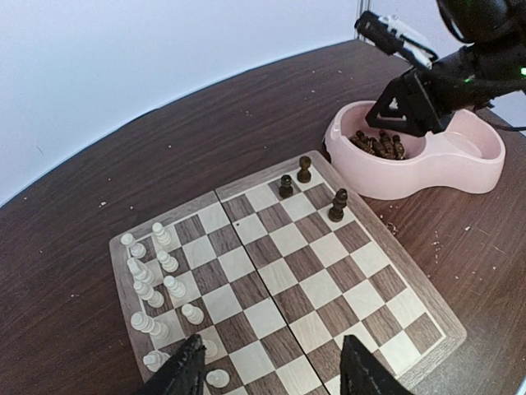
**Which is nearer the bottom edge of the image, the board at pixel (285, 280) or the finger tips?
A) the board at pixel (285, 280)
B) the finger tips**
B)

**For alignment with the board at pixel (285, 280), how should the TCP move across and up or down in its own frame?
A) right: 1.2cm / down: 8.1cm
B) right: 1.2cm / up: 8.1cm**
A)

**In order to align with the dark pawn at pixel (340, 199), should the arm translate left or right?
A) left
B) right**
B)

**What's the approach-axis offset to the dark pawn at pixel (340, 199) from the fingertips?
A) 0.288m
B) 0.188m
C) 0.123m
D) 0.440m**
B)

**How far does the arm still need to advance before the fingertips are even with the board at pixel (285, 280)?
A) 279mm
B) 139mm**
B)

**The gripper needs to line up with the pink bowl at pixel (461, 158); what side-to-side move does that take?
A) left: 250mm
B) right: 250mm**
B)

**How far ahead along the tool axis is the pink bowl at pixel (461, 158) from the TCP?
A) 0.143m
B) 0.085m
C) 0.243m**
C)

